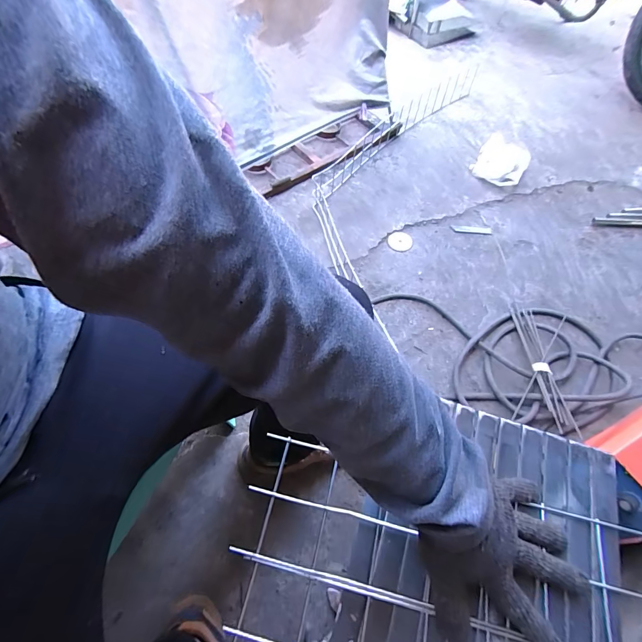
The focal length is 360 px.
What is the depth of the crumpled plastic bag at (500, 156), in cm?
124.3
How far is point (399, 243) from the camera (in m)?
1.07
